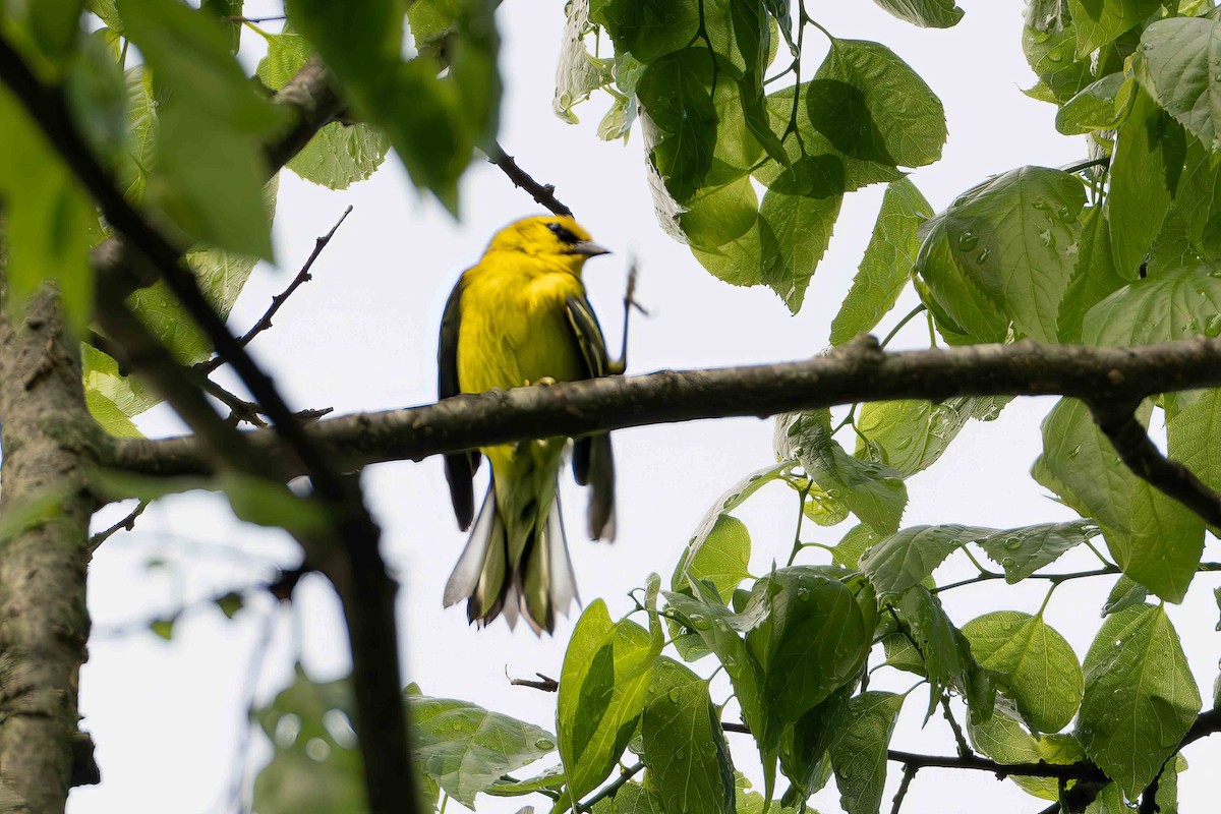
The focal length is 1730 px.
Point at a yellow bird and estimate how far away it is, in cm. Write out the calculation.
Position in the image: (518, 352)
Edges: (511, 623), (529, 220)
Size in pixels = √((529 - 511)² + (623 - 220)²) = 403 px
True size ≈ 10.3 cm
Distance from the camera = focal length × true size / size in pixels = 1730 × 10.3 / 403 = 44.2 cm
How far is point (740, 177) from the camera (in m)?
0.320
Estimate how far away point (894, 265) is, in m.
0.323
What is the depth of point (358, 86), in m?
0.187
